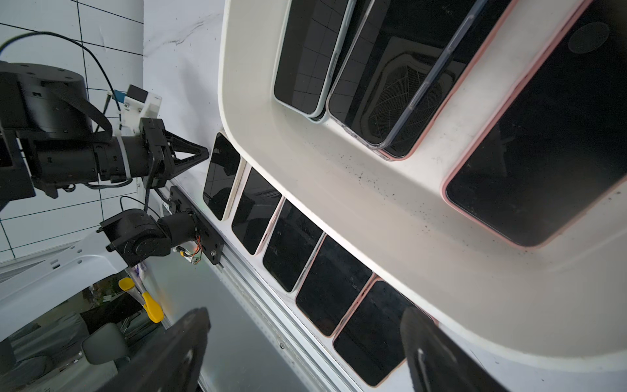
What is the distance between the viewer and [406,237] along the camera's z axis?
0.210 m

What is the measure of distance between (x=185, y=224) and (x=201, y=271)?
0.128 meters

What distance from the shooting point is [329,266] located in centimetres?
29.1

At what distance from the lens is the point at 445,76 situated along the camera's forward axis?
16.7cm

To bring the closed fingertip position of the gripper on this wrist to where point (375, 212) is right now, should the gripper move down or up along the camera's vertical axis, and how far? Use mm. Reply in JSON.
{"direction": "up", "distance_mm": 35}

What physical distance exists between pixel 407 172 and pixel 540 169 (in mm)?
92

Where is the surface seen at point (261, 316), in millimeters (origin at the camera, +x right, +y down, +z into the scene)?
(-83, 211, 414)

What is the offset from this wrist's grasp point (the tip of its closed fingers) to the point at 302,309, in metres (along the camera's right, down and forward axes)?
(-0.006, 0.111, 0.242)

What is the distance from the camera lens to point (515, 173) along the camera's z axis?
15.9 cm

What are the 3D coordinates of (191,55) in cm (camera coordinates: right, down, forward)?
(-20.3, -23.3, 38.9)

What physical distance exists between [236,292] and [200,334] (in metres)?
0.395

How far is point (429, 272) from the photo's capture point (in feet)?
0.595

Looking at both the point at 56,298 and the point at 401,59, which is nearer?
the point at 401,59

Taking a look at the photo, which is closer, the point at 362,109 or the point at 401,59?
the point at 401,59

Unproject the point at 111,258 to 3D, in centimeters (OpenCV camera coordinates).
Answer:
(-30.4, 9.1, 34.3)

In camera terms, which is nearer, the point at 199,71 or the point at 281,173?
the point at 281,173

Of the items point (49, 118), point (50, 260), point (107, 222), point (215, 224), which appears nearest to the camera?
point (49, 118)

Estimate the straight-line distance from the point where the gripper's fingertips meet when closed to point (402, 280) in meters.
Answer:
0.105

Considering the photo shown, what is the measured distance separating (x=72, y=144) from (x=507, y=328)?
44.8 cm

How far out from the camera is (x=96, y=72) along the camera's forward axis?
1.548 ft

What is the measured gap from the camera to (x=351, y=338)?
0.960 ft

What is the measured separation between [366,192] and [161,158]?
0.887 ft

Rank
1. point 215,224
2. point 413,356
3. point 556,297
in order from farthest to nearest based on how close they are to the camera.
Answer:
point 215,224 > point 556,297 > point 413,356

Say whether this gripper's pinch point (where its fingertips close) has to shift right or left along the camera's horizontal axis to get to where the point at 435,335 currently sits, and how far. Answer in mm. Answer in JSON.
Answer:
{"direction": "right", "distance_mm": 46}

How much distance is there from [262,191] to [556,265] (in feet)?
1.059

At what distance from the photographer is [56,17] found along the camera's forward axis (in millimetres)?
397

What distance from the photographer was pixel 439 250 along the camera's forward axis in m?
0.206
